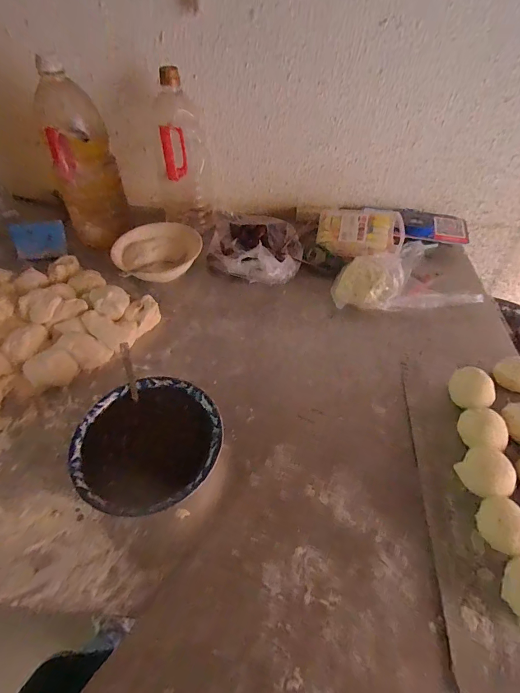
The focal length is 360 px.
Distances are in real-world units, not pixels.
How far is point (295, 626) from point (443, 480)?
0.243 metres

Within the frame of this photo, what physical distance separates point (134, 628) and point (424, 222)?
0.825 metres

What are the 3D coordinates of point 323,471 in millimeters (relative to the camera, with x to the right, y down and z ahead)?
(82, 160, 463)

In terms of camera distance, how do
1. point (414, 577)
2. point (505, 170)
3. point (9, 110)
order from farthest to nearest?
point (9, 110) > point (505, 170) > point (414, 577)

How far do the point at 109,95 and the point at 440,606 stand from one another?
39.34 inches

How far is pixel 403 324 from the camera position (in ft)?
2.103

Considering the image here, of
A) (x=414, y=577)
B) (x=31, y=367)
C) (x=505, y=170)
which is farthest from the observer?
(x=505, y=170)

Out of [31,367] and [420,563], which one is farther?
[31,367]

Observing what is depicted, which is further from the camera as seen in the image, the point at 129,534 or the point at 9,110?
the point at 9,110

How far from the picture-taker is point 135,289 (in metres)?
0.712

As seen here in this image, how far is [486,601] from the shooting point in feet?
1.220

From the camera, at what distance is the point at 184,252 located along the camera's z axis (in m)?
0.719

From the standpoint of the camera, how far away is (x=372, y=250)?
726 mm

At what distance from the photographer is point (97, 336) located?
0.568 m

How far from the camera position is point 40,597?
0.372 meters

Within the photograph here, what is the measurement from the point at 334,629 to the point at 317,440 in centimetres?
20.4

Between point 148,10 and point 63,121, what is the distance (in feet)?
0.810

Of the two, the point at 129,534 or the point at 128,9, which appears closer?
the point at 129,534

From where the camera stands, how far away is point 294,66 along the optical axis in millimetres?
669

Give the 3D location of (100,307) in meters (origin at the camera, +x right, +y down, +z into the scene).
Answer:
(-0.267, -0.066, 0.605)

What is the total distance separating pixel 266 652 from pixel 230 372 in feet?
1.092

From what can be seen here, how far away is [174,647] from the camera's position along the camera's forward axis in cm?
34.7

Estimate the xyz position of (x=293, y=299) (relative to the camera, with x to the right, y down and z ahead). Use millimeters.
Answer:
(62, -89, 677)
